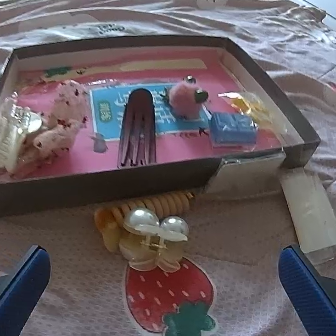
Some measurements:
How wide should I open the fingers to get around the pink pompom located at <186, 100>? Measure in meters.
Answer: 0.038
I need to know which of the pink pompom located at <186, 100> and the dark shallow box located at <89, 196> is farther from the camera.
Answer: pink pompom
Tell me: the spotted scrunchie located at <67, 118> or the dark red hair clip located at <138, 127>, which is nearer the camera?
Answer: spotted scrunchie
